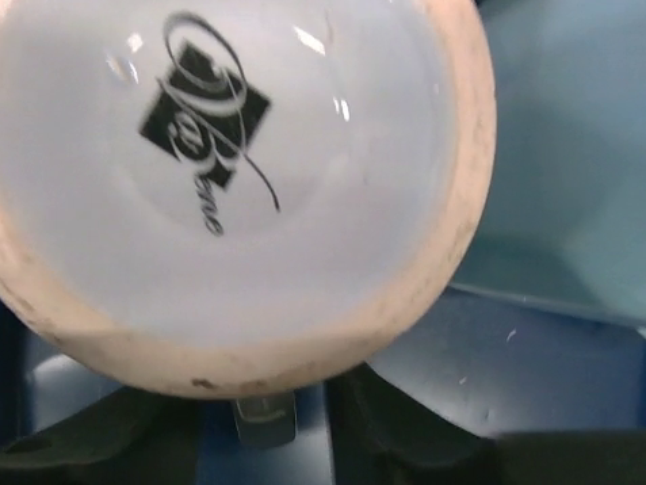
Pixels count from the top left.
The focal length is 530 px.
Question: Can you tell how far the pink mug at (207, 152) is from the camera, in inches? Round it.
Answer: About 3 inches.

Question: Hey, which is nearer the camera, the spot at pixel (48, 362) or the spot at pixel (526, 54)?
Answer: The spot at pixel (526, 54).

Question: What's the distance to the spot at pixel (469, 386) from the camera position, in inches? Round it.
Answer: About 7 inches.

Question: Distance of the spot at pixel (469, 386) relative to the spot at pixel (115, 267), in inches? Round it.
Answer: About 5 inches.

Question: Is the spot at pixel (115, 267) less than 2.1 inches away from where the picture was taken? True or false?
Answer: False.

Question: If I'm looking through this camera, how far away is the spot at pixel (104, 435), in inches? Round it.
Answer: About 3 inches.

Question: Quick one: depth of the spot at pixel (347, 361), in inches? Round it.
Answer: About 3 inches.

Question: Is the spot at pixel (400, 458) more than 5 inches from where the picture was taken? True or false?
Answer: False.

